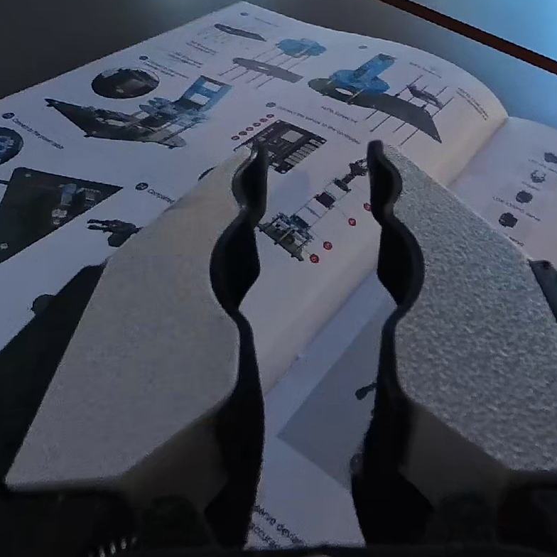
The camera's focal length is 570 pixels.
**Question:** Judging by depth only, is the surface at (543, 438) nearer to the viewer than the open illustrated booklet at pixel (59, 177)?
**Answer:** Yes

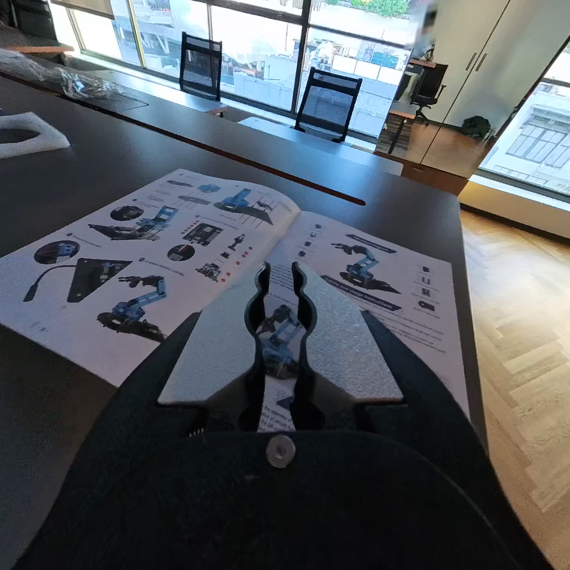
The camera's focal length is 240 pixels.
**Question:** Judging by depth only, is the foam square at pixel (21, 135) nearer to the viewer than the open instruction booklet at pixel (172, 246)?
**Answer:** No

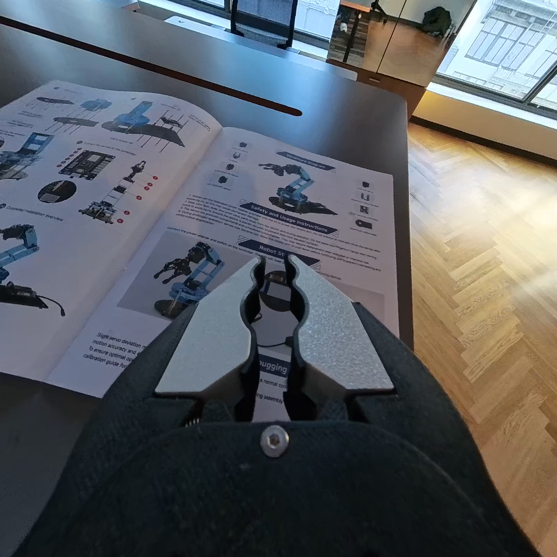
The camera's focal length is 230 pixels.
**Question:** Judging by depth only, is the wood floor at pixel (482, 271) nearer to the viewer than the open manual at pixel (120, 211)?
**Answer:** No

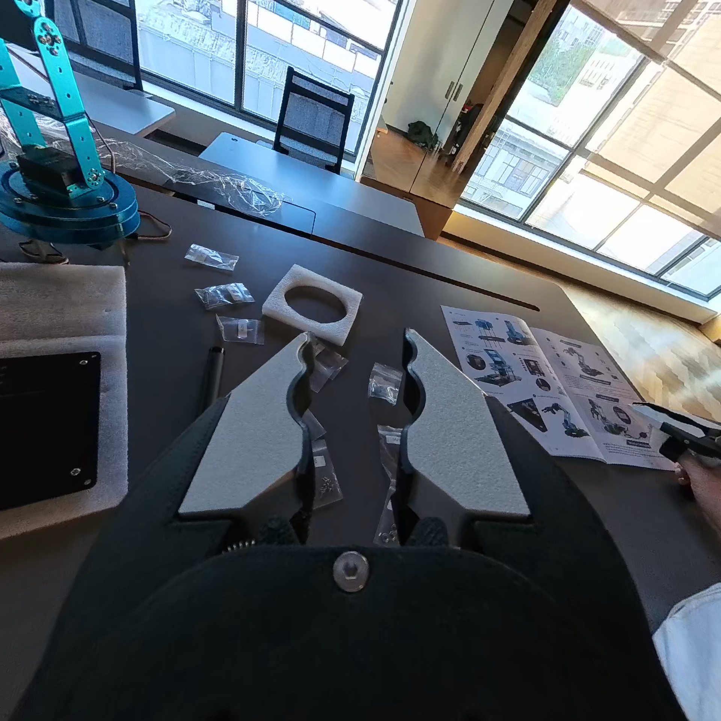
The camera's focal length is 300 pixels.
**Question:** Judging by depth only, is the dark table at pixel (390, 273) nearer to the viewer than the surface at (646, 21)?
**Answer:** Yes

